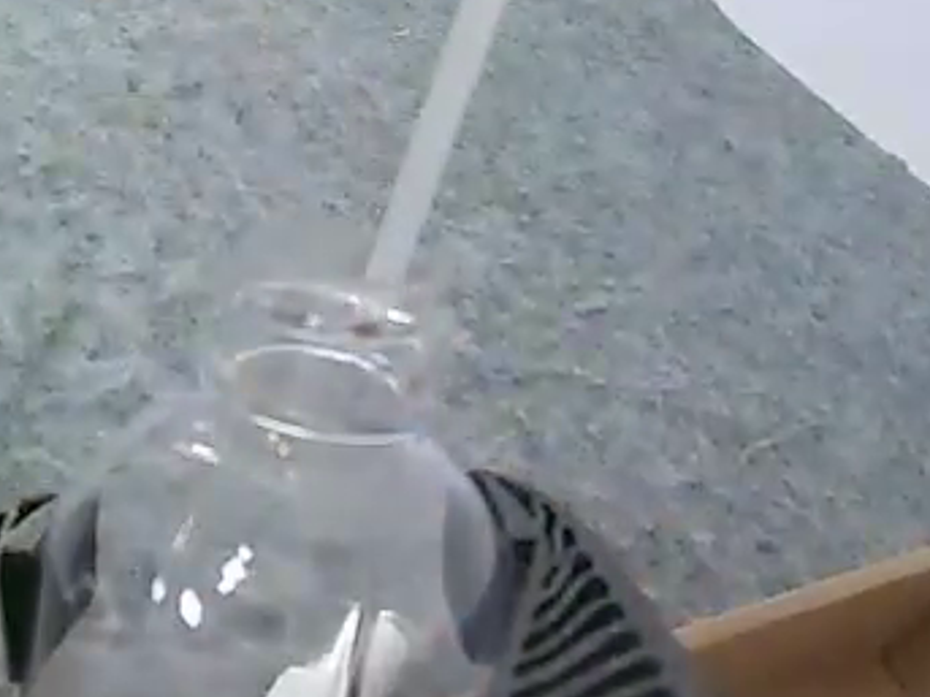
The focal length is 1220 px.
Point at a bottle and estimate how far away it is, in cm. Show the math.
Position in the image: (280, 581)
Endpoints: (42, 595), (511, 595)
Apparent span = 511 - 42 = 469 px
True span ≈ 4.1 cm
Depth = focal length · true span / apparent span = 1220 · 4.1 / 469 = 10.7 cm
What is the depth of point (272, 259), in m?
0.31
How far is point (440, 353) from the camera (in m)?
0.31
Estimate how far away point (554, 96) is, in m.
0.39
